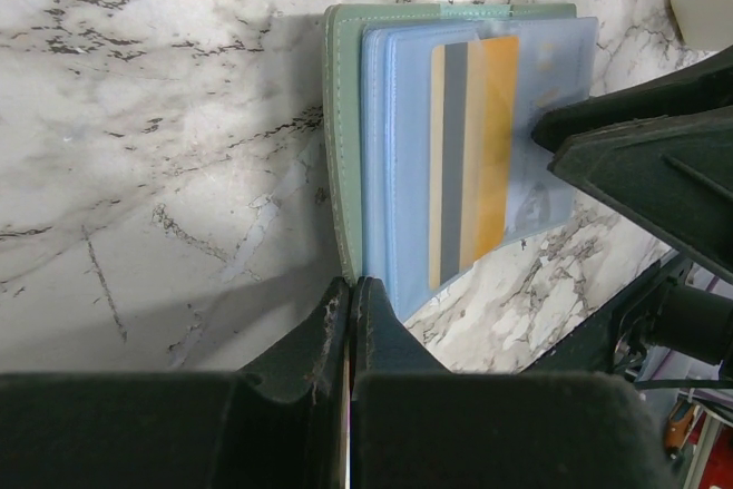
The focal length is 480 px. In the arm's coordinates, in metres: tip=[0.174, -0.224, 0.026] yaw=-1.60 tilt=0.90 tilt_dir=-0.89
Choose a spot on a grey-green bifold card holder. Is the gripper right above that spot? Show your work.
Grey-green bifold card holder: at (351, 18)
Spot straight below the gripper: (324, 272)
Error right in the image: about -0.002 m
Error up in the image: about 0.076 m
Image right, in the arm's axes = (cos(yaw), sin(yaw)) = (cos(-1.60), sin(-1.60)) = (-0.029, -1.000)
Image up, in the arm's axes = (-sin(yaw), cos(yaw)) = (1.000, -0.029)
Move = error right * image right + error up * image up = -0.002 * (-0.029, -1.000) + 0.076 * (1.000, -0.029) = (0.076, 0.000) m
Target = tip + move = (0.174, -0.224) + (0.076, 0.000) = (0.250, -0.224) m
Distance to move = sqrt(0.076^2 + 0.000^2) = 0.076 m
Lined up (within 0.02 m)? 0.076 >= 0.02, so no
